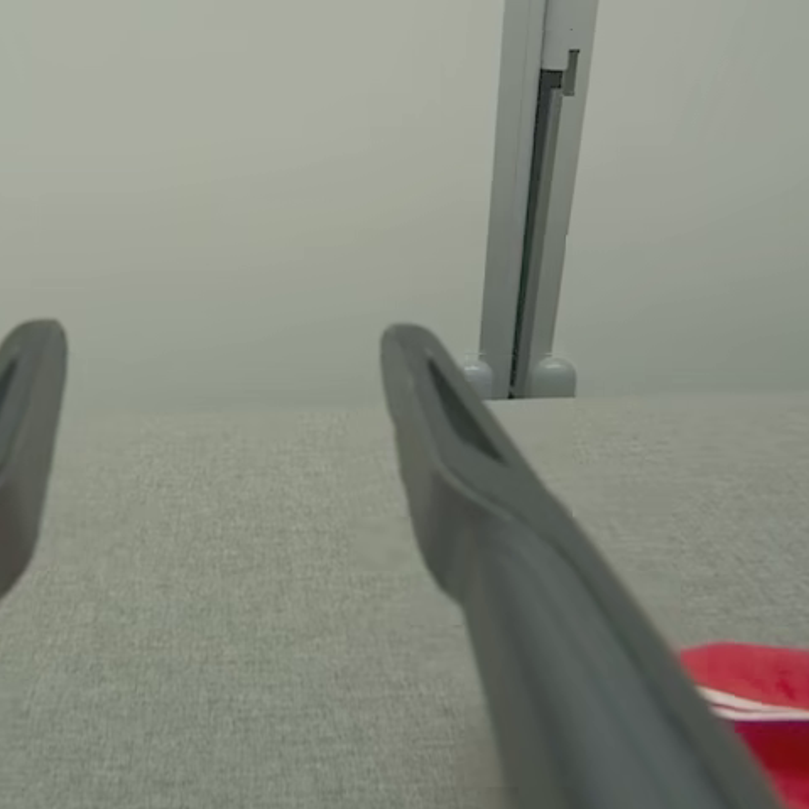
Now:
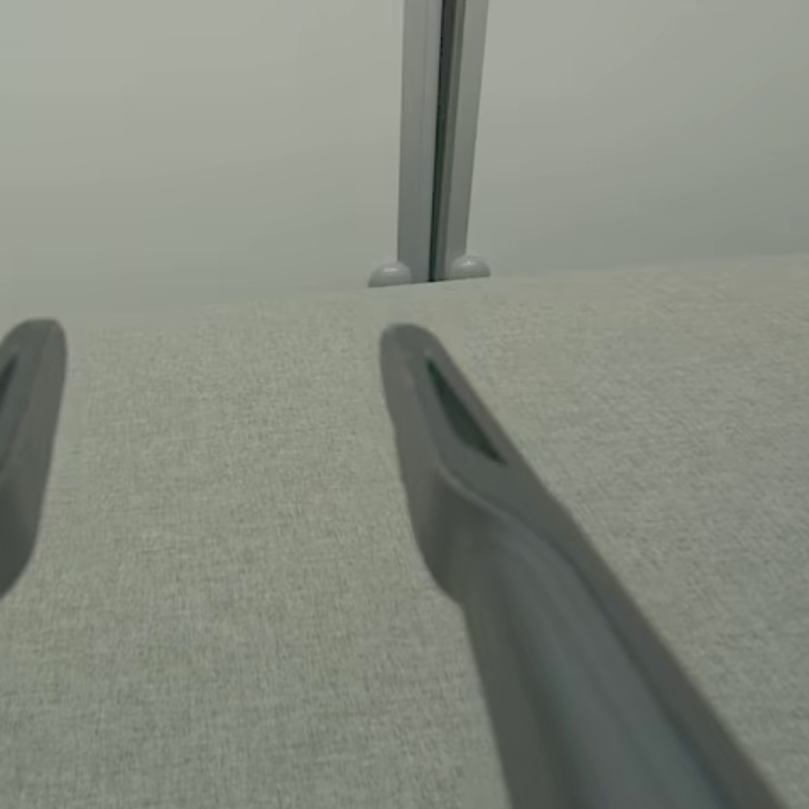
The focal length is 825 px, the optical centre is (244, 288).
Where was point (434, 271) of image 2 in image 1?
[517, 373]
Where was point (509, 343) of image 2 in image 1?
[627, 486]
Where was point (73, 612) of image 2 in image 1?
[165, 789]
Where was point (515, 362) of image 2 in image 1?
[637, 510]
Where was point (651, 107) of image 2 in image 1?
[753, 214]
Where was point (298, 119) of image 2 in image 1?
[382, 212]
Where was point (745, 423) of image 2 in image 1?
out of view
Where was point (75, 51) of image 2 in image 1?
[161, 138]
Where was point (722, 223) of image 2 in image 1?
out of view
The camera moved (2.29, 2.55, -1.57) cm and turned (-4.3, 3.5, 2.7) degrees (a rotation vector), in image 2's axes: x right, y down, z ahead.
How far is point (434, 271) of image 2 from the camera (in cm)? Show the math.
In image 1: (517, 373)
Lens distortion: small
Without the rotation = (517, 373) rotated by (4.3, -3.5, -2.7) degrees = (463, 298)
Parallax in x = 463 - 434 = 29 px
Pixels from centre = 463 - 244 = 219 px
Depth = (focal length * move right - pixels from centre * move ahead) / parallax = (825 * 2.29 - 219 * (-1.57)) / 29 = (1889.25 - (-343.83)) / 29 = 2233.08 / 29 = 77.0 cm
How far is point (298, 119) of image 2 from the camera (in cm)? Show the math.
In image 1: (382, 212)
Lens distortion: small
Without the rotation = (382, 212) rotated by (4.3, -3.5, -2.7) degrees = (327, 145)
Parallax in x = 327 - 298 = 29 px
Pixels from centre = 327 - 244 = 83 px
Depth = (focal length * move right - pixels from centre * move ahead) / parallax = (825 * 2.29 - 83 * (-1.57)) / 29 = (1889.25 - (-130.31)) / 29 = 2019.56 / 29 = 69.6 cm
